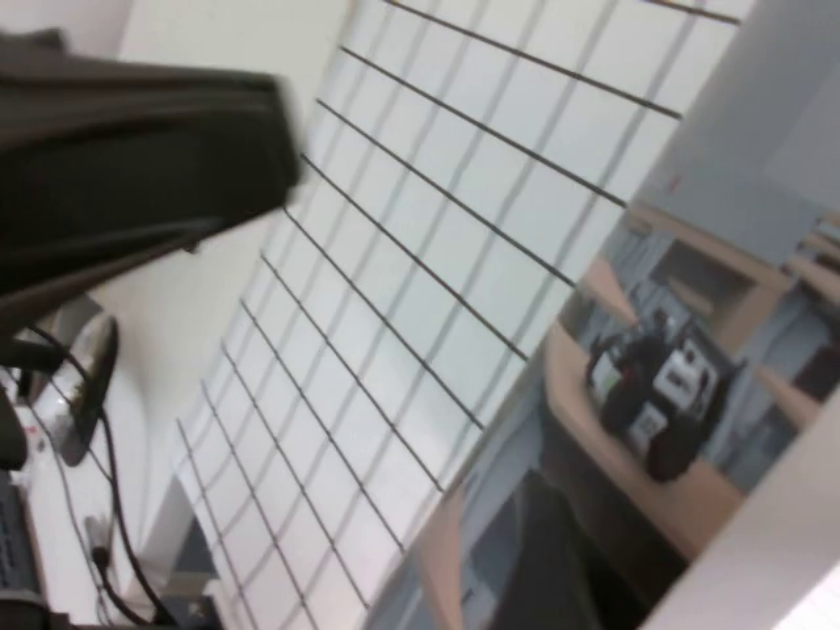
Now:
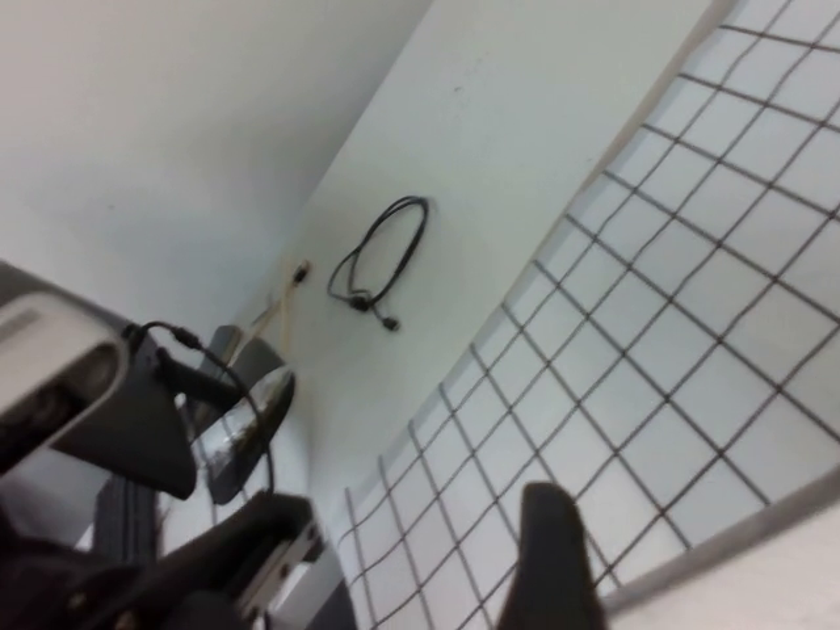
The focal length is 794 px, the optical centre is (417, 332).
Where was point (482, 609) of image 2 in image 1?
[303, 494]
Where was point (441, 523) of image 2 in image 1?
[261, 427]
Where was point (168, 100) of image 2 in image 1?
out of view
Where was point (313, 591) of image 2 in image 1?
[171, 521]
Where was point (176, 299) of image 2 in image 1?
out of view
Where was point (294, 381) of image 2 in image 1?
[117, 325]
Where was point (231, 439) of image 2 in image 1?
[65, 399]
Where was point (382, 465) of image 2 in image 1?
[205, 387]
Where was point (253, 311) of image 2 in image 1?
hidden
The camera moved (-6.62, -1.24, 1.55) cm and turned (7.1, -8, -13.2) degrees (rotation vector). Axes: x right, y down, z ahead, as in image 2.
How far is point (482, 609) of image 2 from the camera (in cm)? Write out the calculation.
In image 1: (303, 494)
Lens distortion: small
With the camera's turn undone = (303, 494) rotated by (-7.1, 8, 13.2) degrees = (366, 577)
Shift in x = 366 − 482 = -116 px
Pixels from centre = 366 − 417 = -51 px
Depth = (focal length × move right − pixels from centre × move ahead) ÷ shift = (794 × (-6.62) − (-51) × 1.55) ÷ (-116) = (-5256.28 − (-79.05)) ÷ (-116) = -5177.23 ÷ (-116) = 44.6 cm
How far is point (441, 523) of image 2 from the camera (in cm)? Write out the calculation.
In image 1: (261, 427)
Lens distortion: small
With the camera's turn undone = (261, 427) rotated by (-7.1, 8, 13.2) degrees = (342, 499)
Shift in x = 342 − 441 = -99 px
Pixels from centre = 342 − 417 = -75 px
Depth = (focal length × move right − pixels from centre × move ahead) ÷ shift = (794 × (-6.62) − (-75) × 1.55) ÷ (-99) = (-5256.28 − (-116.25)) ÷ (-99) = -5140.03 ÷ (-99) = 51.9 cm
